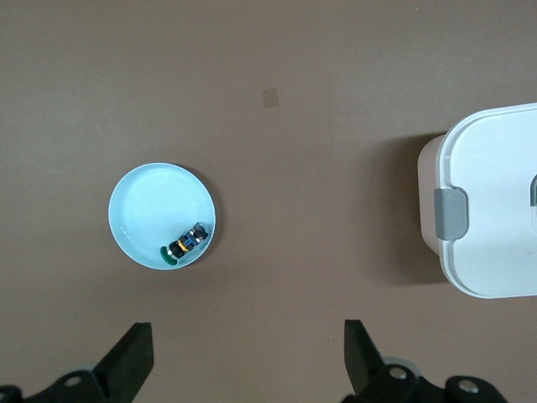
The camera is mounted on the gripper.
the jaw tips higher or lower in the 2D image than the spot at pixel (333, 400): higher
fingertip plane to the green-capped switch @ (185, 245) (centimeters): 36.7
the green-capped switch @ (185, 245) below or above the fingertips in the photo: above
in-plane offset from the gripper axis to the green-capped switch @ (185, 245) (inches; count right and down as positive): -5.2, 1.4
